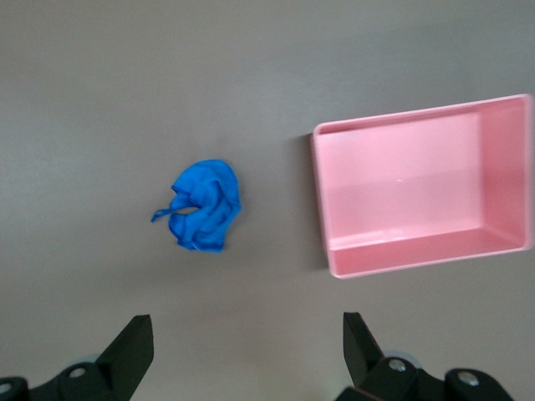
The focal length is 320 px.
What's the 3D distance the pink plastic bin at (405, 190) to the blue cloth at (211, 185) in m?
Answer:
0.347 m
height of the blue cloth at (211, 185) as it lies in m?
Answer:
0.035 m
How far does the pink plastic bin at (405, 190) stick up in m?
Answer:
0.081 m
